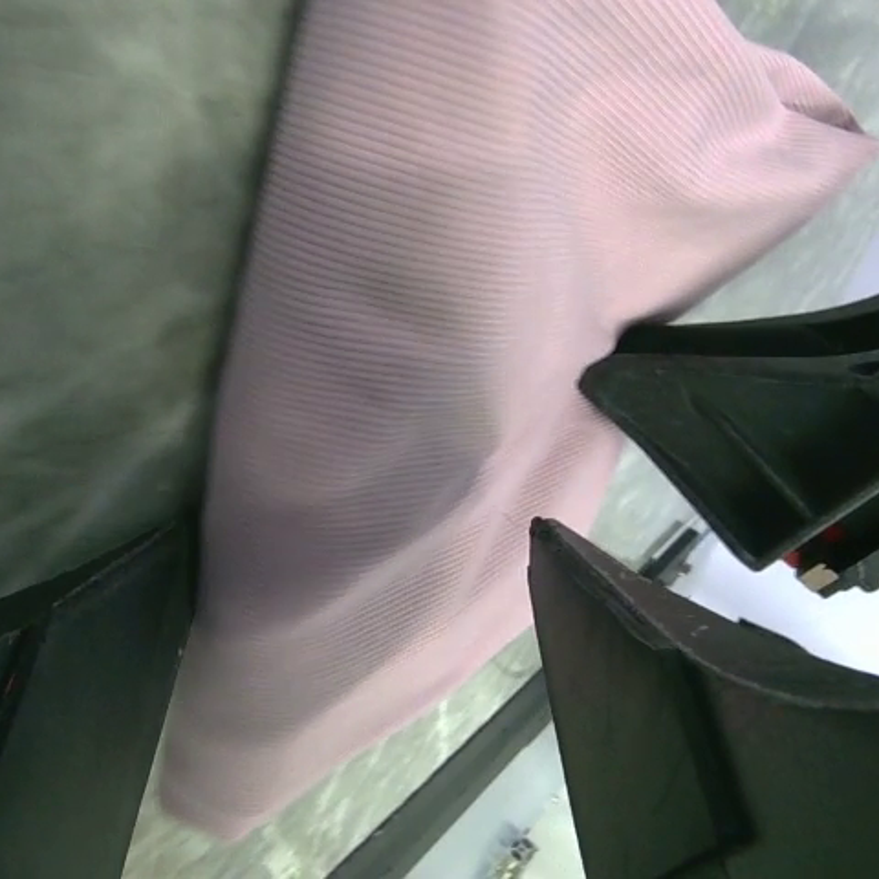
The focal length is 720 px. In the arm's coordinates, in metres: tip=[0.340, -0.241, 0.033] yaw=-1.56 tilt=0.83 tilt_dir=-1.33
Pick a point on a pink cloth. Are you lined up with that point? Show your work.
Pink cloth: pixel (508, 178)
Going straight down, the gripper lands at: (357, 529)
Error right in the picture: about 0.032 m
Error up in the picture: about 0.067 m
Picture right, in the arm's axes = (cos(yaw), sin(yaw)) = (cos(-1.56), sin(-1.56)) = (0.011, -1.000)
Picture up, in the arm's axes = (-sin(yaw), cos(yaw)) = (1.000, 0.011)
Move = error right * picture right + error up * picture up = 0.032 * (0.011, -1.000) + 0.067 * (1.000, 0.011) = (0.067, -0.031) m
Target = tip + move = (0.340, -0.241) + (0.067, -0.031) = (0.407, -0.272) m
Length of the move = sqrt(0.067^2 + (-0.031)^2) = 0.074 m
Lined up (within 0.02 m)? 0.074 >= 0.02, so no
